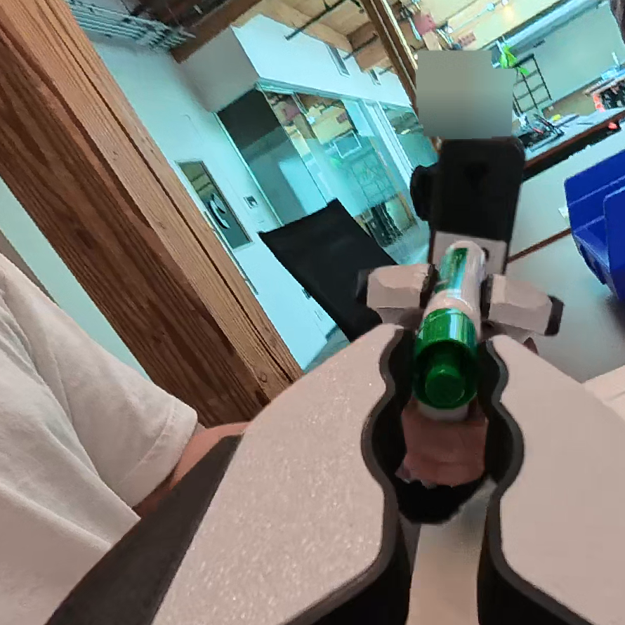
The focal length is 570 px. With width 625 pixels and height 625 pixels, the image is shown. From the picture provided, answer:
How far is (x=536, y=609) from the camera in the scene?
2.36 inches

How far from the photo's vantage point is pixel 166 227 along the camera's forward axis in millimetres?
1018

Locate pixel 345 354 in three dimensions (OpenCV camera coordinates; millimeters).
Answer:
(8, 10, 118)

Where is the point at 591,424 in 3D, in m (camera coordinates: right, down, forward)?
(0.048, 0.019, 0.088)

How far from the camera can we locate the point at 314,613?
65mm

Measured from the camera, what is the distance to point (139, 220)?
98.9 centimetres

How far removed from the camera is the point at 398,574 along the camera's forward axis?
2.86 inches

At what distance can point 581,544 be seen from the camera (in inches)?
2.61

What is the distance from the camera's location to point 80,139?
97.7 cm

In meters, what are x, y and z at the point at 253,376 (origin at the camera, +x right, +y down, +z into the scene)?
(-0.085, 0.118, 1.016)

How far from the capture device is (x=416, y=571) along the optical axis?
0.27 metres

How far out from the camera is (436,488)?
262 millimetres
